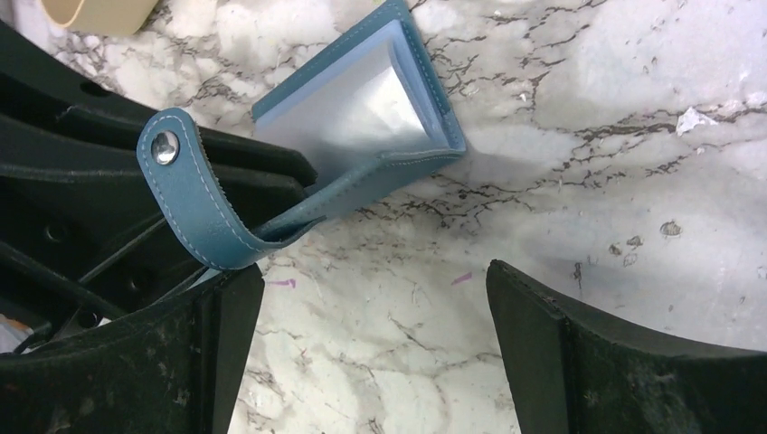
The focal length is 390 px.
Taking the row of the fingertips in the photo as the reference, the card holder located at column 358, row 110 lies above it.
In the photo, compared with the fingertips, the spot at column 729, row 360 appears lower.
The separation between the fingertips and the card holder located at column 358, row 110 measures 7 cm.
